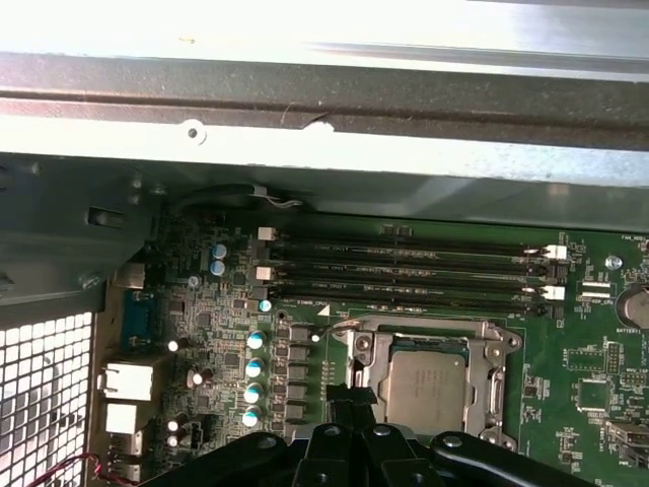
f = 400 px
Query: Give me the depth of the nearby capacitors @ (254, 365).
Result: around 21.1cm
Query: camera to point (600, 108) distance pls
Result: around 6.9cm
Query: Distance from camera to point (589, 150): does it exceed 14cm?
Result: no
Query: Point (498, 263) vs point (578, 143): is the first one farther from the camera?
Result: yes
